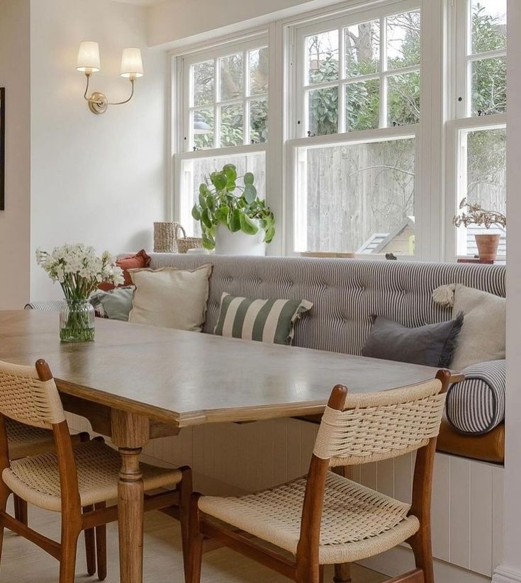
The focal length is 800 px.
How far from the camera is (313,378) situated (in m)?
2.06

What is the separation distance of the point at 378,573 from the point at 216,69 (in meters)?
3.62

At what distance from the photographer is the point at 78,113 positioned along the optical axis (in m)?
5.18

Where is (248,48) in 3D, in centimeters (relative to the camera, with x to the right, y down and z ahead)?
(-7, -151, 497)

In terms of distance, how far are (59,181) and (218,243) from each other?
1.21m

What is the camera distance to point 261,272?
4.09 m

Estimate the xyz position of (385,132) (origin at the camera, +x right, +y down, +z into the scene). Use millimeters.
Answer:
(641, -820, 4117)

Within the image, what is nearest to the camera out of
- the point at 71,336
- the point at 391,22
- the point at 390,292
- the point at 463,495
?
the point at 463,495

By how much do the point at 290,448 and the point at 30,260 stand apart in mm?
2776

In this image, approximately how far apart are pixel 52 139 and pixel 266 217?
1.49m

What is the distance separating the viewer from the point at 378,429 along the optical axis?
5.50ft

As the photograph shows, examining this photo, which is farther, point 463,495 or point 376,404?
point 463,495

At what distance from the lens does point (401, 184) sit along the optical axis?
13.5 feet

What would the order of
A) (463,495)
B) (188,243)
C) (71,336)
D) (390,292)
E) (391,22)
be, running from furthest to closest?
(188,243), (391,22), (390,292), (71,336), (463,495)

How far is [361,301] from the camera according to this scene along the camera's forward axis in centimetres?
355

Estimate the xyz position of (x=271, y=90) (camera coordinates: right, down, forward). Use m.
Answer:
(0.06, -1.19, 4.74)

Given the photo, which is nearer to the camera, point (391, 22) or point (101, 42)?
point (391, 22)

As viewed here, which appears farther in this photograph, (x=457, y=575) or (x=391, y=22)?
(x=391, y=22)

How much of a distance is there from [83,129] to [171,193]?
29.8 inches

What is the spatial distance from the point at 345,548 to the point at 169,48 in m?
4.44

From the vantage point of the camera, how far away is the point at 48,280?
203 inches

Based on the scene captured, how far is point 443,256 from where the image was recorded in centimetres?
389

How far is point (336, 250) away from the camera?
4473 millimetres
